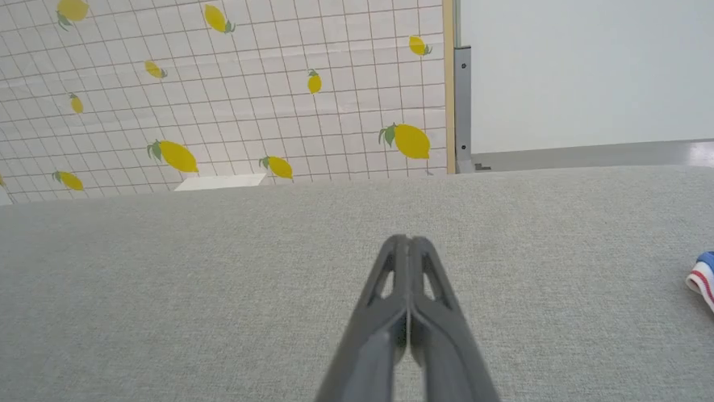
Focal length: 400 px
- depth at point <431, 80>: 87.3 cm
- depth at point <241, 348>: 26.0 cm
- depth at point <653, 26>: 88.9 cm
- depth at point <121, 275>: 34.6 cm
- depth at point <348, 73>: 89.1 cm
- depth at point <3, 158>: 114.1 cm
